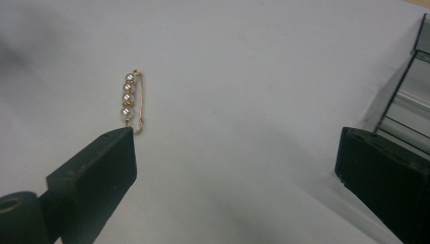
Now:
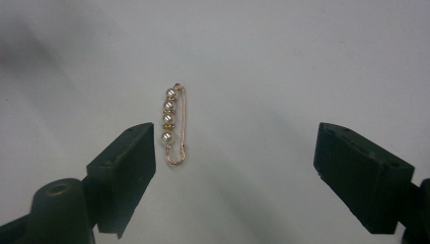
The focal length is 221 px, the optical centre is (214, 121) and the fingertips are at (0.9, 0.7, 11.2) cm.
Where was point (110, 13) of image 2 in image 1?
[77, 22]
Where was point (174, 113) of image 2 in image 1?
[133, 94]
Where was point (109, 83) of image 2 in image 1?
[76, 77]
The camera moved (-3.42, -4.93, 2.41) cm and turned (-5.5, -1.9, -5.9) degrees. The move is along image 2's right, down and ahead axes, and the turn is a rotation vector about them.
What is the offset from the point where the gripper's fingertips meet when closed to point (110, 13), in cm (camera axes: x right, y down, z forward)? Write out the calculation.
Match in image 1: (77, 22)
Lens distortion: small
Corrected for the turn = (77, 22) rotated by (5.5, 1.9, 5.9) degrees = (92, -16)
Parallax in y = -16 - 13 = -29 px
Pixels from centre = -16 - 121 = -137 px
Depth = (focal length × move down - pixels from centre × move ahead) / parallax = (221 × (-4.93) - (-137) × 2.41) / (-29) = (-1089.53 - (-330.17)) / (-29) = -759.36 / (-29) = 26.2 cm
Right of the camera ≈ -12.5 cm
Down from the camera ≈ -12.9 cm
From the fingertips = (right, down, depth) - fingertips = (-12.5, -12.9, 26.2) - (0.9, 0.7, 11.2) = (-13.4, -13.6, 15.0) cm
Between the fingers? no
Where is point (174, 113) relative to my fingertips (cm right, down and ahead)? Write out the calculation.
Match in image 1: (133, 94)
Lens distortion: small
Corrected for the turn = (133, 94) rotated by (5.5, 1.9, 5.9) degrees = (144, 65)
Parallax in y = 65 - 113 = -48 px
Pixels from centre = 65 - 121 = -56 px
Depth = (focal length × move down - pixels from centre × move ahead) / parallax = (221 × (-4.93) - (-56) × 2.41) / (-48) = (-1089.53 - (-134.96)) / (-48) = -954.57 / (-48) = 19.9 cm
Right of the camera = (x - centre x) × depth / focal length = (174 - 214) × 19.9 / 221 = -3.6 cm
Down from the camera = (y - centre y) × depth / focal length = (113 - 121) × 19.9 / 221 = -0.7 cm
From the fingertips = (right, down, depth) - fingertips = (-3.6, -0.7, 19.9) - (0.9, 0.7, 11.2) = (-4.5, -1.4, 8.7) cm
Between the fingers? no
